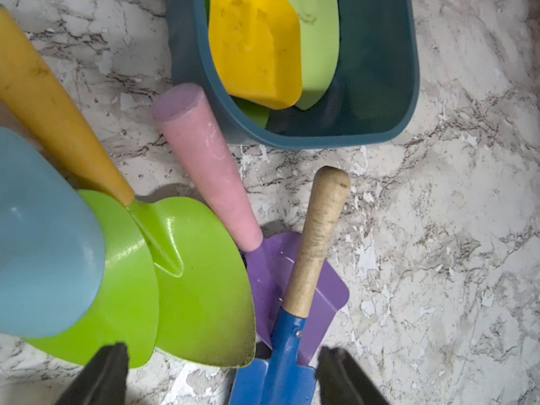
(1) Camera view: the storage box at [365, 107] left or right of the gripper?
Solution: Right.
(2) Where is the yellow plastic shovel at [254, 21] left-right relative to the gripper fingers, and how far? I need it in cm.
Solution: Right by 2.3 centimetres.
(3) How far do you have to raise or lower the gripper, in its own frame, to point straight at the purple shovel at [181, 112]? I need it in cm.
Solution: Up by 3.4 centimetres.
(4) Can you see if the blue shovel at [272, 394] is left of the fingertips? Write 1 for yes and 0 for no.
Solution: 0
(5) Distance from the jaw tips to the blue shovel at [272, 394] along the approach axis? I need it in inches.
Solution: About 3.1 inches.
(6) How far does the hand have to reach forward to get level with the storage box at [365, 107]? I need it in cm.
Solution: About 18.7 centimetres.
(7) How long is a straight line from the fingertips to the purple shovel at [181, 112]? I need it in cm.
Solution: About 9.3 centimetres.
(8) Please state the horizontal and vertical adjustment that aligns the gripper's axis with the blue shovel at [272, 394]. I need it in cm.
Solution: Right by 3.2 centimetres, then down by 13.7 centimetres.
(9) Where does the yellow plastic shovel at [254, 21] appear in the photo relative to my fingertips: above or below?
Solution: Above.
